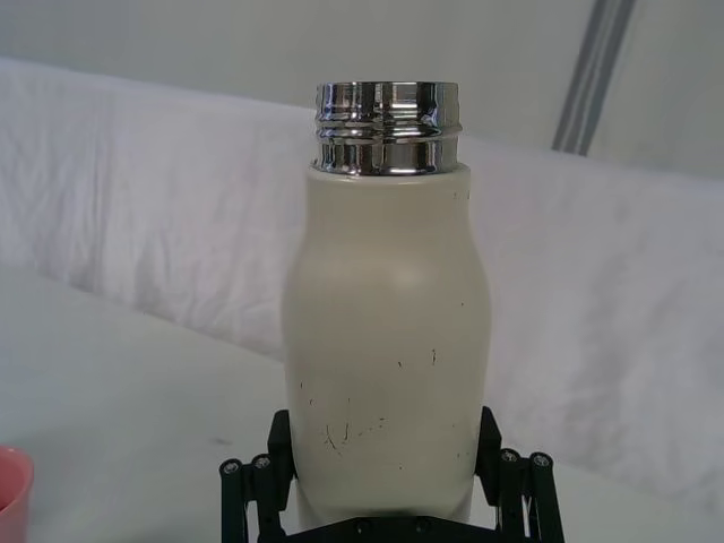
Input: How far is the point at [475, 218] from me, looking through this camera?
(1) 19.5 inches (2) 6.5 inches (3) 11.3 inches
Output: 1
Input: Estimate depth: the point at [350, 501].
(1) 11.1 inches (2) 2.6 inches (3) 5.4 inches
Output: 3
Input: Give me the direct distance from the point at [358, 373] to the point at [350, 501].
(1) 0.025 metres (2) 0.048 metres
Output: 2
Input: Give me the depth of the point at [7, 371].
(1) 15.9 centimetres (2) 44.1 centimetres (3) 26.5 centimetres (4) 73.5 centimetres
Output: 2
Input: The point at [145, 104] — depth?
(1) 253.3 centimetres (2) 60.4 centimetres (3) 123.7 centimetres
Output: 2
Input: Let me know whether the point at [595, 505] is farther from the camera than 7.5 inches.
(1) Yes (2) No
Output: 1
